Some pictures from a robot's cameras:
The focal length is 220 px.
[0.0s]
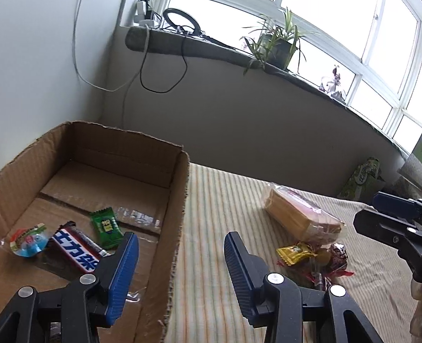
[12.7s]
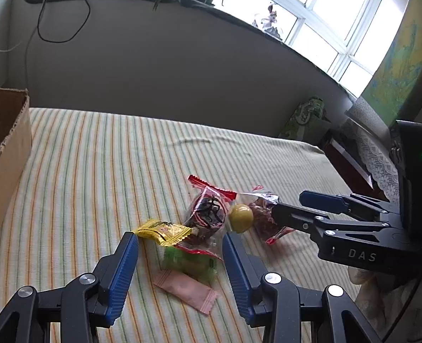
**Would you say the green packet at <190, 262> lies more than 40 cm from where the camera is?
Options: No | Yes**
No

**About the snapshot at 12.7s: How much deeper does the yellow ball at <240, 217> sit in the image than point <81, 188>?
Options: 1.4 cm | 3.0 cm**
3.0 cm

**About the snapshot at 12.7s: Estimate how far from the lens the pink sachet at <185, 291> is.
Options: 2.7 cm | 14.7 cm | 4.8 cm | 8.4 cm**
14.7 cm

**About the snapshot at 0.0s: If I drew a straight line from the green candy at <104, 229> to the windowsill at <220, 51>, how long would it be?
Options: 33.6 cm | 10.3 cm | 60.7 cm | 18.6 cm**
60.7 cm

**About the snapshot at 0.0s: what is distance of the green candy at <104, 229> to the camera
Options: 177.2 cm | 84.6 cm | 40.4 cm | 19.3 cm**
19.3 cm

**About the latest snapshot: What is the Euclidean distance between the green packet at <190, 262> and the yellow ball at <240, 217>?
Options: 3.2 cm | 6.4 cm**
6.4 cm

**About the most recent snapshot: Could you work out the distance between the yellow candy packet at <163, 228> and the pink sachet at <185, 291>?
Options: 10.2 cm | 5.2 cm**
5.2 cm

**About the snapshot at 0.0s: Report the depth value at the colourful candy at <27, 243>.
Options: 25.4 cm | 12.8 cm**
12.8 cm

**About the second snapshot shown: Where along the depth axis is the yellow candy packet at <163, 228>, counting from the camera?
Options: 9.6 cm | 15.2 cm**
15.2 cm

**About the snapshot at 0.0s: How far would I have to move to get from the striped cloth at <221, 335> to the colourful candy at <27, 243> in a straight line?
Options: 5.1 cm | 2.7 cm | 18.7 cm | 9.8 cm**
18.7 cm

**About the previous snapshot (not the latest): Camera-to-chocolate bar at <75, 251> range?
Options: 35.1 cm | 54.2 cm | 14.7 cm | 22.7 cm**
14.7 cm

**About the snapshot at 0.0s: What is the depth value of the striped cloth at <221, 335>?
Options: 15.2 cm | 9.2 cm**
15.2 cm

